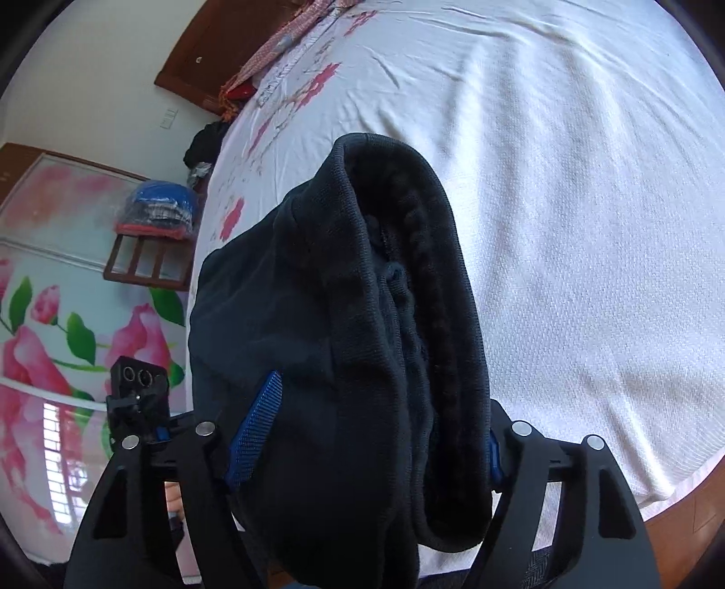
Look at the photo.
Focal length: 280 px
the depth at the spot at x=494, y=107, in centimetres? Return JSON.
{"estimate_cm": 13.5}
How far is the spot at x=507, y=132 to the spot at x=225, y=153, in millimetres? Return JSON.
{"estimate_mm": 1050}
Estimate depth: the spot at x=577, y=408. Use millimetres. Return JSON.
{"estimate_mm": 86}
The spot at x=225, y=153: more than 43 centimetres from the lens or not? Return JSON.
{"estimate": true}
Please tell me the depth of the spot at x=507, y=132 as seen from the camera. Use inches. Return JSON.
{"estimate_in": 5.0}
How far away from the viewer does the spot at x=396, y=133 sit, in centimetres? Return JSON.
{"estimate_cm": 19.5}
